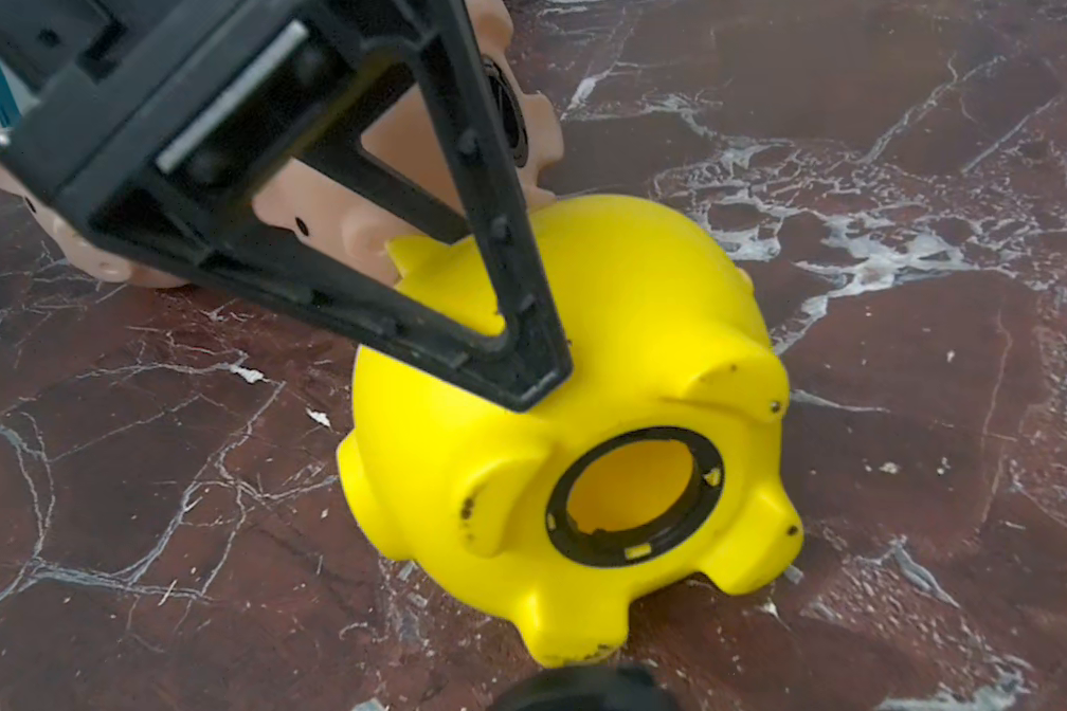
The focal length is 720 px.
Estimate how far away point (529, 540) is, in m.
0.163
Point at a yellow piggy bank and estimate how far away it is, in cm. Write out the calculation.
Position in the image: (567, 506)
Edges: (360, 525), (770, 345)
Size in pixels = √((770 - 360)² + (525 - 345)²) = 448 px
Real size ≈ 11.1 cm
Depth = focal length × real size / size in pixels = 720 × 11.1 / 448 = 17.8 cm
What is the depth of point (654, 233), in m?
0.166
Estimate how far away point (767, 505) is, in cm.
17.8
